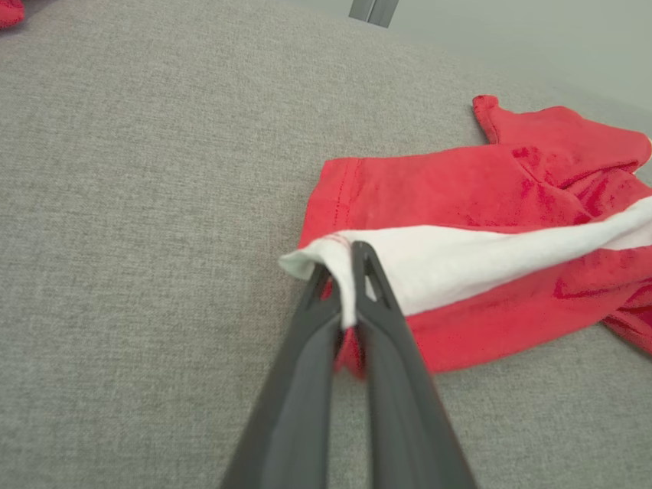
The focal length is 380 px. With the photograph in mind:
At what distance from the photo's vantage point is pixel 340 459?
0.432ft

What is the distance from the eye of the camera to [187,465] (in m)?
0.122

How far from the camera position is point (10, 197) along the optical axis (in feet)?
0.490

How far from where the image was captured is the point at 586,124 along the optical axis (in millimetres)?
285

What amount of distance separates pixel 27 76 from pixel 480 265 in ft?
0.774

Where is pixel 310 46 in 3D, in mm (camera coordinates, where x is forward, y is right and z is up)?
(280, -11, 153)

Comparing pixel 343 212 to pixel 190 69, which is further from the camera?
pixel 190 69

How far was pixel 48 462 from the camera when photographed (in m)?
0.113

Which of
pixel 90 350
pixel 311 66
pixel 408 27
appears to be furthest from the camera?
pixel 408 27

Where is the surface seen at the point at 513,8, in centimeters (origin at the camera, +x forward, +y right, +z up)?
(62.2, 33.2, 41.7)

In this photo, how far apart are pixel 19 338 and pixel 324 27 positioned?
310mm

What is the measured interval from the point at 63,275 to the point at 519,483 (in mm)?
194

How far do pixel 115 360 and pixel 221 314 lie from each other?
0.125ft

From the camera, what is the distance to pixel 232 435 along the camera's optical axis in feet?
0.422

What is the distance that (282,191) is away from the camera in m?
0.187

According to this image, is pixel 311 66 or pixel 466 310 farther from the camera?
pixel 311 66

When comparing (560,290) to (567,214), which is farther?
(567,214)

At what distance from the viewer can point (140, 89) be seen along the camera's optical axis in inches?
7.91

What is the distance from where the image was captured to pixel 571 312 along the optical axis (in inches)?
7.06

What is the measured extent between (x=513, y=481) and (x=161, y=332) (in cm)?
14.9

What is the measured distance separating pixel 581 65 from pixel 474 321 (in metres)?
0.812

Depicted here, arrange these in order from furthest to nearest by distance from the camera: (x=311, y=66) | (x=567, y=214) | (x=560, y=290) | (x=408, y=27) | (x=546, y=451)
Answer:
1. (x=408, y=27)
2. (x=311, y=66)
3. (x=567, y=214)
4. (x=560, y=290)
5. (x=546, y=451)

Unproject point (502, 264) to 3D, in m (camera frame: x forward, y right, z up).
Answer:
(0.146, 0.070, -0.008)
